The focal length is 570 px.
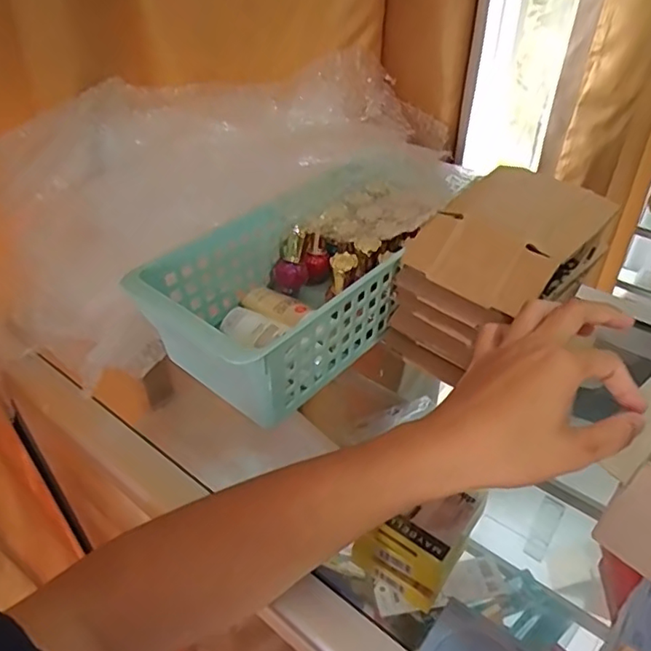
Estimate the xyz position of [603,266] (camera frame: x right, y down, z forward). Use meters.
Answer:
(0.655, -0.140, 1.339)

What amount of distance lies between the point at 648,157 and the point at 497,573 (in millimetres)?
972

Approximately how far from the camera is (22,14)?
427 mm

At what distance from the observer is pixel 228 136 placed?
0.558 metres

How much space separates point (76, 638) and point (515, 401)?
24.6 centimetres

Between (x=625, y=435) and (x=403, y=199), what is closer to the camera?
(x=625, y=435)

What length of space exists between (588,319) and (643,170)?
1.127 m

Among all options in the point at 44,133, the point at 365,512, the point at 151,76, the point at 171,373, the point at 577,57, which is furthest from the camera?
the point at 577,57

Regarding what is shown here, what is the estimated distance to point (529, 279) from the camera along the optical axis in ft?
1.227

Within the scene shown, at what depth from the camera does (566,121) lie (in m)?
1.024

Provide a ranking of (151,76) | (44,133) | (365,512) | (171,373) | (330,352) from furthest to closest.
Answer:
(171,373)
(151,76)
(44,133)
(330,352)
(365,512)

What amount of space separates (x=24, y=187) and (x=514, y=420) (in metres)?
0.410

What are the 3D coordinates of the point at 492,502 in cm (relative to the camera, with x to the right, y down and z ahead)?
(22.4, 23.7, 76.0)

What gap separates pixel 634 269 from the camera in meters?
2.085

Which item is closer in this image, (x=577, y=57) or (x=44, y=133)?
(x=44, y=133)

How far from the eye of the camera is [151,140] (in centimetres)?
51.8

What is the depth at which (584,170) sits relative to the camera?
1061mm

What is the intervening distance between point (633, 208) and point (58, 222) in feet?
4.146

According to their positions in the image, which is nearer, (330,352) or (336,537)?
(336,537)

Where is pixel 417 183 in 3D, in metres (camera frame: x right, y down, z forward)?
(0.083, -0.129, 0.513)

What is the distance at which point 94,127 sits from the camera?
0.487 meters

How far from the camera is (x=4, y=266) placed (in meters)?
0.485

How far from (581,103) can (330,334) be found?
33.39 inches
